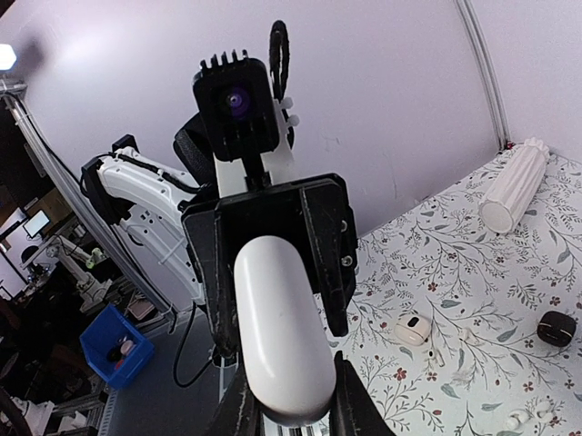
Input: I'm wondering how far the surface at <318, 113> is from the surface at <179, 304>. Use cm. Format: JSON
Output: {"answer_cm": 60.1}
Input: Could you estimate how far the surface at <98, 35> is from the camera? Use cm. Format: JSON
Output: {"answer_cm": 48.9}
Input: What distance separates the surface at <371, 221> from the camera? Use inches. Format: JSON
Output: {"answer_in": 29.9}
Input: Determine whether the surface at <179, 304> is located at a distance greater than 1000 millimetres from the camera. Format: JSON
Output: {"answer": false}
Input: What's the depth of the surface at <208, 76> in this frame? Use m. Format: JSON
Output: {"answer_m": 0.128}
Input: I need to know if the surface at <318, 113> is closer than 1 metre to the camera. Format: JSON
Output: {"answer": true}
